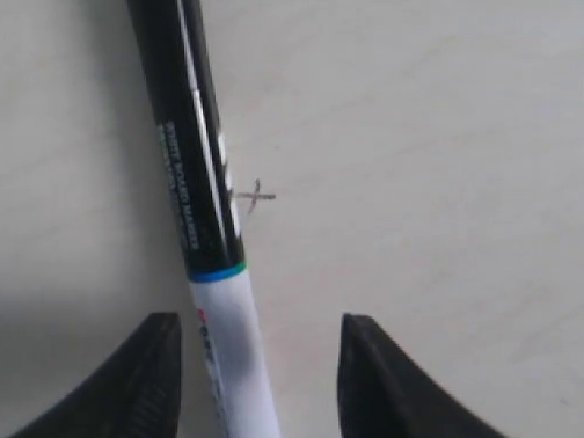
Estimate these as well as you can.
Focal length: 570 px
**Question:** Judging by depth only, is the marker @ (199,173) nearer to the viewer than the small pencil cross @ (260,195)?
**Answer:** yes

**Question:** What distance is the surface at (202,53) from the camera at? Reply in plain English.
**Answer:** Looking through the camera, the surface at (202,53) is about 12.1 cm away.

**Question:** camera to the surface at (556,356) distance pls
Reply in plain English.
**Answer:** The depth of the surface at (556,356) is 16.0 cm.

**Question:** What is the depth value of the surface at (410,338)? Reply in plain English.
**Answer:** Seen from the camera, the surface at (410,338) lies at a depth of 15.6 cm.

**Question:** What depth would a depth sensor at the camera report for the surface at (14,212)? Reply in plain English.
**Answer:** The depth of the surface at (14,212) is 14.0 cm.

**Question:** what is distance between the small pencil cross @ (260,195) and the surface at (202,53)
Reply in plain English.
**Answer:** As the crow flies, the small pencil cross @ (260,195) to the surface at (202,53) is 3.8 cm.

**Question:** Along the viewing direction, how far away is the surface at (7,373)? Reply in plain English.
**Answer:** The depth of the surface at (7,373) is 15.1 cm.

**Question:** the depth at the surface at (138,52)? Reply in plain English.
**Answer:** The surface at (138,52) has a depth from the camera of 13.2 cm.

